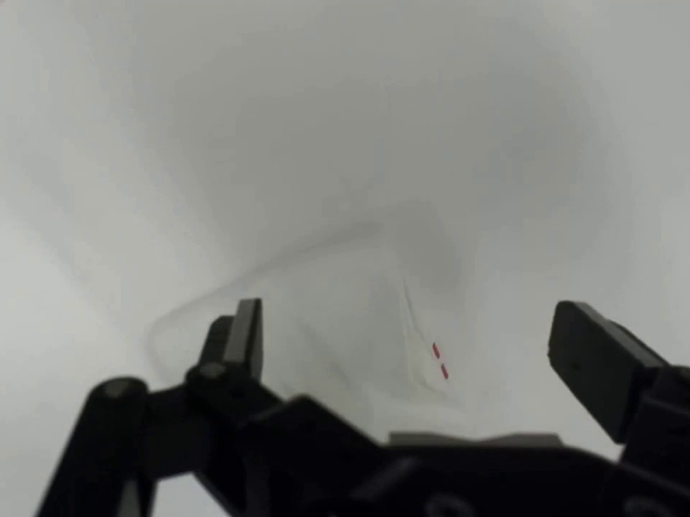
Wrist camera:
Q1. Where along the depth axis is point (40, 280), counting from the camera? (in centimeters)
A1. 29.8 cm

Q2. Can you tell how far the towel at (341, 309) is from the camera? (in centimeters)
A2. 31.6 cm

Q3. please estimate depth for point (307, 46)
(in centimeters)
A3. 27.1 cm

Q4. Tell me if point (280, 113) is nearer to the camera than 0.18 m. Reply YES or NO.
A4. NO

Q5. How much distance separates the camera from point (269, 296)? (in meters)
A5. 0.311 m

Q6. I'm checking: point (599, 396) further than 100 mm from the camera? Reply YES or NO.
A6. YES

